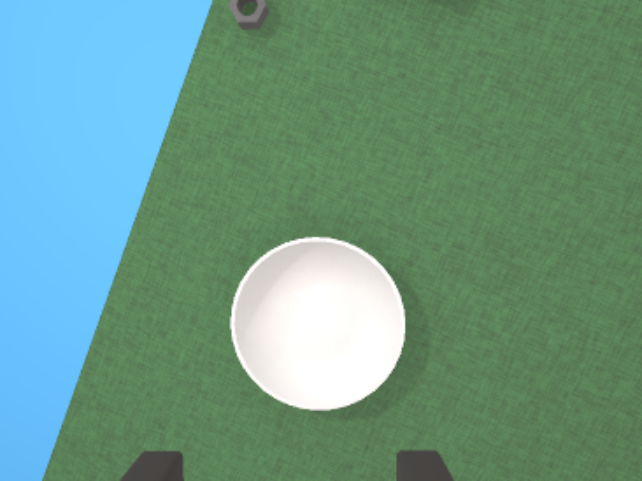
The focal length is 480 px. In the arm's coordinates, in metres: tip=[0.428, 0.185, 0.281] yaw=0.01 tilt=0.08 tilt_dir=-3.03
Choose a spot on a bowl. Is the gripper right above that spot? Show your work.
Bowl: at (318, 323)
Spot straight below the gripper: (330, 324)
Offset right in the image ≈ -0.009 m
Offset up in the image ≈ 0.000 m
Image right, in the arm's axes = (cos(yaw), sin(yaw)) = (cos(0.01), sin(0.01)) = (1.000, 0.010)
Image up, in the arm's axes = (-sin(yaw), cos(yaw)) = (-0.010, 1.000)
Move = offset right * image right + offset up * image up = -0.009 * (1.000, 0.010) + 0.000 * (-0.010, 1.000) = (-0.009, 0.000) m
Goal = tip + move = (0.428, 0.185) + (-0.009, 0.000) = (0.419, 0.185) m
Length of the move = sqrt((-0.009)^2 + 0.000^2) = 0.009 m
Lined up (within 0.02 m)? 0.009 < 0.02, so yes
